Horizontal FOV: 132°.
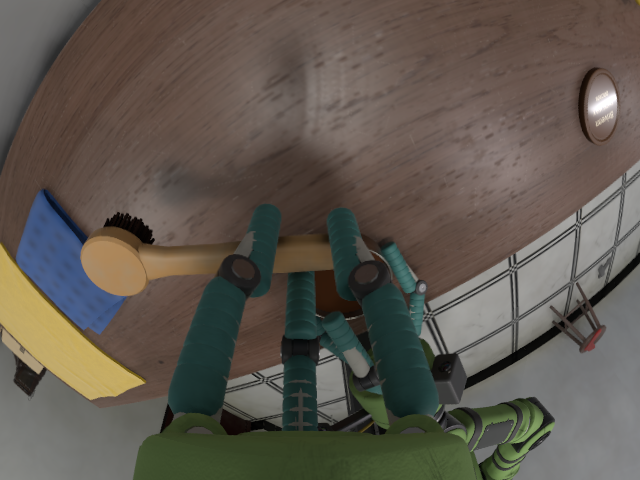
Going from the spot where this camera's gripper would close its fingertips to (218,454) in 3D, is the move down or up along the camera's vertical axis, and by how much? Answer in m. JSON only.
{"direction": "down", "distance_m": 0.026}

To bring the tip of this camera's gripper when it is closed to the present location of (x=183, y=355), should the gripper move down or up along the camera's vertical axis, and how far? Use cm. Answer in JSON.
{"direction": "down", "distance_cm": 2.4}

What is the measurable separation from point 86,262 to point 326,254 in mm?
120

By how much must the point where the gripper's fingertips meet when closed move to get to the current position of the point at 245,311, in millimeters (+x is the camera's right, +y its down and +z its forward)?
(-70, 71, 147)

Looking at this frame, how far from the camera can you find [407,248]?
0.808 feet

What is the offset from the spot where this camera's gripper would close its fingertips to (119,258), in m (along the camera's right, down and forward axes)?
(-0.084, 0.004, -0.025)

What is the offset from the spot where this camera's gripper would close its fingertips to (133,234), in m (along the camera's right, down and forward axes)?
(-0.080, -0.007, -0.019)

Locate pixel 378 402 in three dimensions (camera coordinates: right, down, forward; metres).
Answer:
(0.047, 0.132, 0.196)

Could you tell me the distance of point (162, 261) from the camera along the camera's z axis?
0.113 m

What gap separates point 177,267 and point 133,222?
37mm

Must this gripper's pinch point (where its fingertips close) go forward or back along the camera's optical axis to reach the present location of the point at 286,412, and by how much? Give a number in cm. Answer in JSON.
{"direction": "back", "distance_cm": 3.9}

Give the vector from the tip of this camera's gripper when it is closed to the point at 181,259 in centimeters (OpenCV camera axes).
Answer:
(-5.5, 0.5, -1.5)

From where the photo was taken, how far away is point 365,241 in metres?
0.224

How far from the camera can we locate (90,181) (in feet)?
0.623

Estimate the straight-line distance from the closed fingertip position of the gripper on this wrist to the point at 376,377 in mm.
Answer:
96

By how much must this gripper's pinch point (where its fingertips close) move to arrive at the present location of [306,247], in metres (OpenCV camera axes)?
(0.002, -0.001, -0.002)

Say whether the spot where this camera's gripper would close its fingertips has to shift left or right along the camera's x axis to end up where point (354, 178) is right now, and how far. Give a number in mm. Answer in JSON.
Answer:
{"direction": "right", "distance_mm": 34}

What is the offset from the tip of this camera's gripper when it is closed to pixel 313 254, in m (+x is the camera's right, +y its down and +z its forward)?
(0.005, 0.003, 0.000)

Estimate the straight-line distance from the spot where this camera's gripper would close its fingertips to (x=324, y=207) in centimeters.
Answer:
9.7
